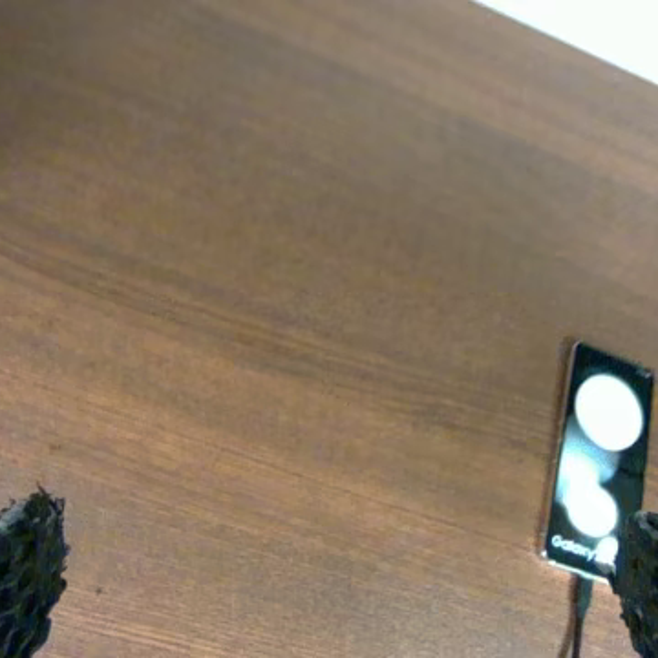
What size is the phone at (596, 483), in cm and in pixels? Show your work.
Real size ~ 16.6 cm
Opposite edges: (583, 577), (615, 354)
Size in the image = sqrt((615 - 583)**2 + (577 - 354)**2) = 225 px
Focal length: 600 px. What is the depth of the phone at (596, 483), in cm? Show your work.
Depth = focal length * real size / size in the image = 600 * 16.6 / 225 = 44.3 cm
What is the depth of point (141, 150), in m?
0.43
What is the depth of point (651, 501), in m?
0.43
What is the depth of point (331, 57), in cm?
50.3
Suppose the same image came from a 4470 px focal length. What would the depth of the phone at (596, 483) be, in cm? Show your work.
Depth = focal length * real size / size in the image = 4470 * 16.6 / 225 = 329.8 cm
